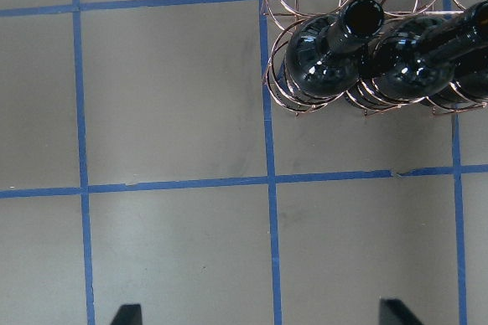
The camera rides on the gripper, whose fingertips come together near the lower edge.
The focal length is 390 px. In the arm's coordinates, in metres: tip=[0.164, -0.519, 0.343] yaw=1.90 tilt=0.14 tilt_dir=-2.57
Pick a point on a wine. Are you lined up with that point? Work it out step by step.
Wine: pixel (321, 64)
Where the gripper would land: (249, 223)
Gap right in the picture ≈ 0.061 m
Gap up in the picture ≈ 0.149 m
Picture right, in the arm's axes = (cos(yaw), sin(yaw)) = (cos(1.90), sin(1.90)) = (-0.323, 0.946)
Picture up, in the arm's axes = (-sin(yaw), cos(yaw)) = (-0.946, -0.323)
Move = gap right × picture right + gap up × picture up = 0.061 × (-0.323, 0.946) + 0.149 × (-0.946, -0.323) = (-0.161, 0.010) m
Goal = tip + move = (0.164, -0.519) + (-0.161, 0.010) = (0.003, -0.509) m
Distance to move = √((-0.161)² + 0.010²) = 0.161 m
Lined up (within 0.02 m)? 0.161 ≥ 0.02, so no
